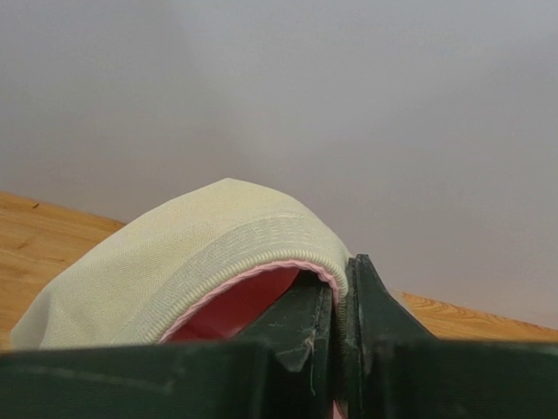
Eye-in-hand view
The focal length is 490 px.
Measured in 3D, the distance from the surface at (239, 77) to the surface at (489, 154) is 312 millimetres.
In this image, the depth of the surface at (489, 154) is roughly 568 millimetres.
The estimated distance from the surface at (458, 106) to the surface at (5, 361) is 562 millimetres.
Measured from the camera, the surface at (5, 361) is 37 millimetres away.
The depth of the surface at (465, 311) exceeds that of the surface at (458, 106) by 215 millimetres.
The distance between the camera and the surface at (239, 77) comes out to 575 millimetres.
In camera coordinates, the surface at (318, 74) has a depth of 551 millimetres.
The distance between the lens and the surface at (355, 107) is 567 millimetres.
